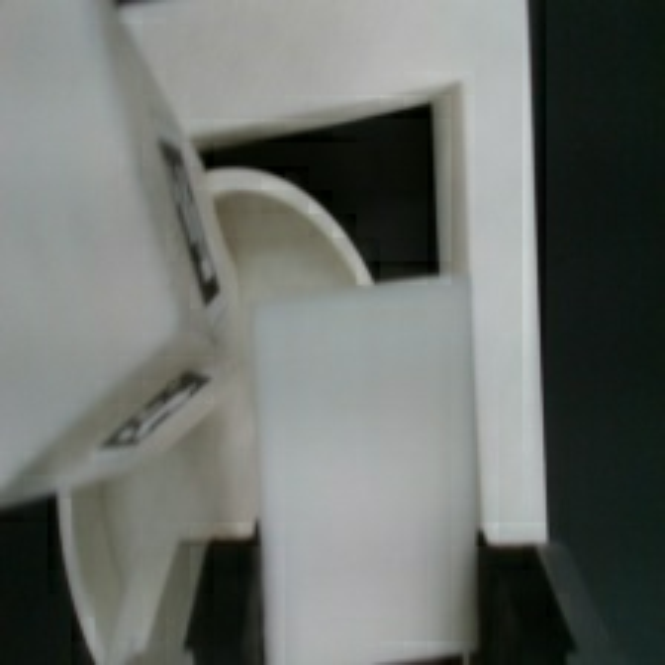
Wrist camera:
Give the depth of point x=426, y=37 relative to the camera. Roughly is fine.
0.13 m
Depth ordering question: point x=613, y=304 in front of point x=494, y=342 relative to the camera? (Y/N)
N
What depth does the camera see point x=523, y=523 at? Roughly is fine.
0.14 m
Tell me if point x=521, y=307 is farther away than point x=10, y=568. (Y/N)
N
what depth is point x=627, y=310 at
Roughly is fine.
0.17 m
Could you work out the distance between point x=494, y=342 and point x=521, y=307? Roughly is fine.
0.01 m
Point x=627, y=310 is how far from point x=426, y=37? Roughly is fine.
0.10 m
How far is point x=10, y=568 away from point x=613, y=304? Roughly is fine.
0.22 m
